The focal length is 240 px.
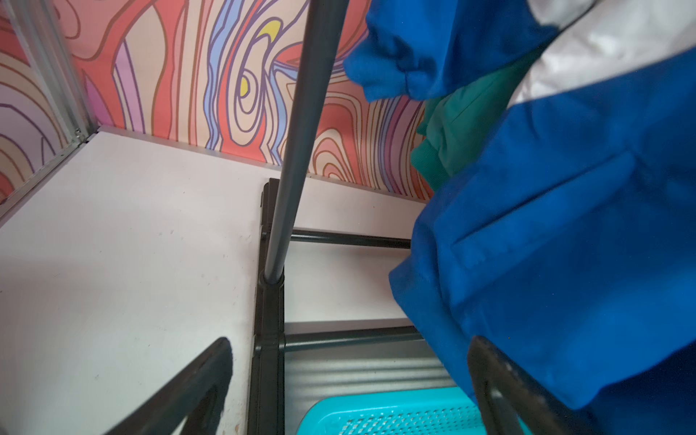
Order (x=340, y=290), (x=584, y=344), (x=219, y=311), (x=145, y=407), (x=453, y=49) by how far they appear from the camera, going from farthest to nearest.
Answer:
(x=340, y=290), (x=219, y=311), (x=453, y=49), (x=584, y=344), (x=145, y=407)

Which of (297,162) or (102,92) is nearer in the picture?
(297,162)

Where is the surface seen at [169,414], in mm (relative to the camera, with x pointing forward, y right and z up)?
(65, -48, -50)

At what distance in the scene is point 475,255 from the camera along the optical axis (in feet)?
0.585

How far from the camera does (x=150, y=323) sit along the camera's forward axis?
287 mm

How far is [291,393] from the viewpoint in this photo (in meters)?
0.292

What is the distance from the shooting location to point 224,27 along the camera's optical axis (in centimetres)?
38.5

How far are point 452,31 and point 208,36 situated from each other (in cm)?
38.9

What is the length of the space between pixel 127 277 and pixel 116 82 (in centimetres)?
32.6

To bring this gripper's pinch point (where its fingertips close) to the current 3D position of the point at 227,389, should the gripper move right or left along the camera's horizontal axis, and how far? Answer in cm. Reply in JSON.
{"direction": "left", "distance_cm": 4.8}

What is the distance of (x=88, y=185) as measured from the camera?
14.37 inches

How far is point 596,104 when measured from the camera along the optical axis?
149 millimetres

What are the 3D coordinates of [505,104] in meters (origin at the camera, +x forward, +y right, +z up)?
(0.207, 0.133, 0.088)

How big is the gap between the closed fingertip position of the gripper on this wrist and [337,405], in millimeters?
160

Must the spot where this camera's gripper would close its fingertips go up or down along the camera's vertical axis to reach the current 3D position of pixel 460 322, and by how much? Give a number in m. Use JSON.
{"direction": "down", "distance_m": 0.027}

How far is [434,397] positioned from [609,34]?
0.295 metres

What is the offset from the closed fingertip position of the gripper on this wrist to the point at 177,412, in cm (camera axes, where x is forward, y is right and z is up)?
(-2.8, -4.8, -0.1)

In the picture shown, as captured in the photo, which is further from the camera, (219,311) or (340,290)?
(340,290)

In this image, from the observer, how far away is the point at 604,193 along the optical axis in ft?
0.488

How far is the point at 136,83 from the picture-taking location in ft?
1.376

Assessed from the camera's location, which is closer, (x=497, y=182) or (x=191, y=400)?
(x=191, y=400)

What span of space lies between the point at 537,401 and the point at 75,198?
1.736ft

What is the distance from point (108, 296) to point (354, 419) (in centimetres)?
31.1

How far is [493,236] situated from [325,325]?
0.884 ft

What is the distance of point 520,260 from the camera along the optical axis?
17.0 centimetres

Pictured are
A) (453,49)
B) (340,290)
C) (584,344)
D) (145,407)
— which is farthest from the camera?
(340,290)

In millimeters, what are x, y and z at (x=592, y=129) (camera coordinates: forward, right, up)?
(151, 151, 49)
